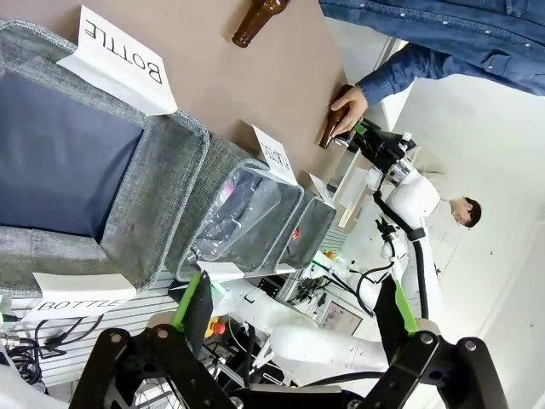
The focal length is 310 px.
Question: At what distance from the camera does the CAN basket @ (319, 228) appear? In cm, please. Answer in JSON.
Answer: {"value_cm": 99.5}

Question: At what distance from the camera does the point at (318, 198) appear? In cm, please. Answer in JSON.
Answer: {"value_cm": 76.5}

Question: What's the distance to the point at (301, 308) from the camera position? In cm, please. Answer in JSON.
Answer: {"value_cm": 233.1}

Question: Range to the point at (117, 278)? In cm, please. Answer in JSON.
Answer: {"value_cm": 34.3}

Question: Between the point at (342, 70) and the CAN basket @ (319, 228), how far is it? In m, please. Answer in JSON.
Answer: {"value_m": 0.497}

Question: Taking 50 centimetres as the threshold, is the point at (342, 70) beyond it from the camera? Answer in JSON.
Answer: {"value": true}

